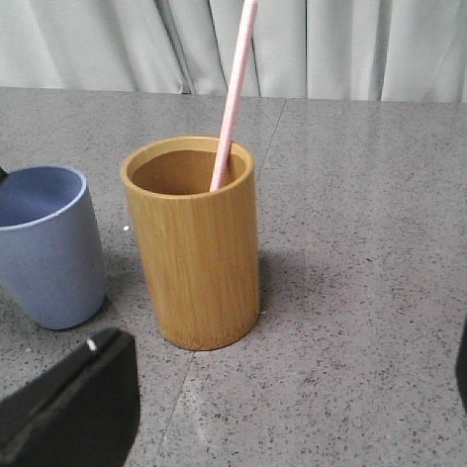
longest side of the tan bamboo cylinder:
14.9 cm
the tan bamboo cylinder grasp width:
7.5 cm
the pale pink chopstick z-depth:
30.9 cm
